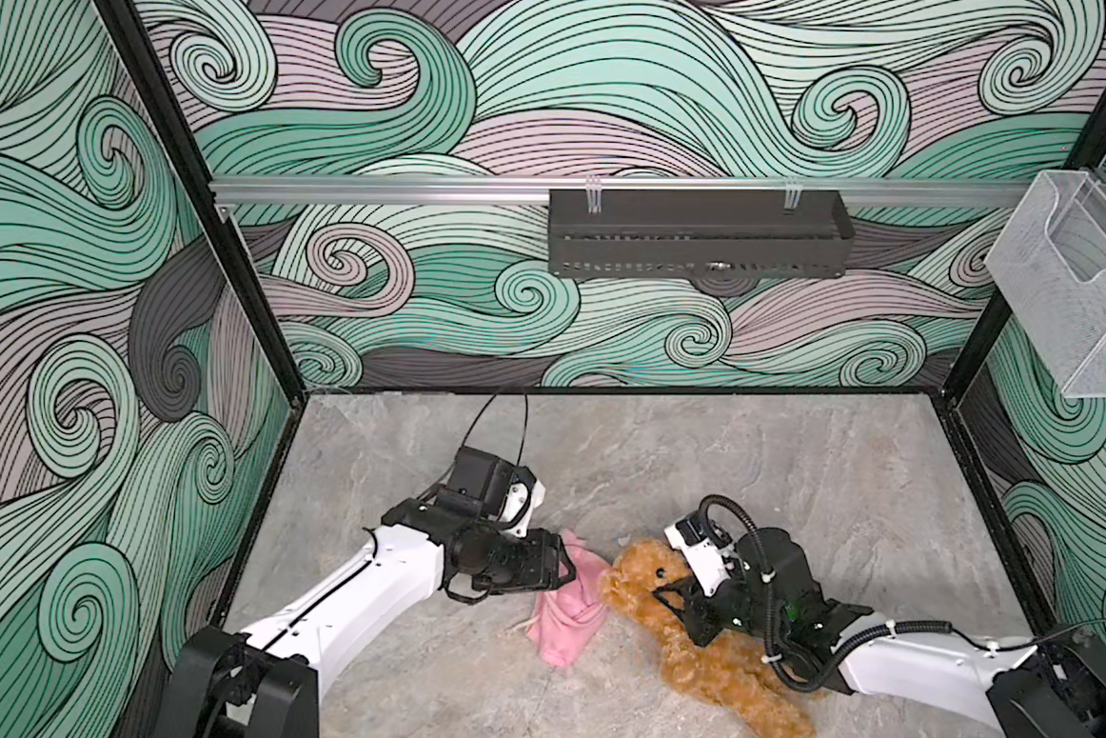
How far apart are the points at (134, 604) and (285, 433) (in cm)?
44.4
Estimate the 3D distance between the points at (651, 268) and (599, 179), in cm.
15.9
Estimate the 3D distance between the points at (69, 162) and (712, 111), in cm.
74.8
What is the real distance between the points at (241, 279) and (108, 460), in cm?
37.8
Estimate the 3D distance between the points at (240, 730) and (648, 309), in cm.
85.7
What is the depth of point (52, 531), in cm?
72.5
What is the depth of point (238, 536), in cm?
108.6
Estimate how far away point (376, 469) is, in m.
1.12
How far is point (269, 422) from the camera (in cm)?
118.7
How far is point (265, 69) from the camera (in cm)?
86.5
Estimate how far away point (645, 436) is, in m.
1.17
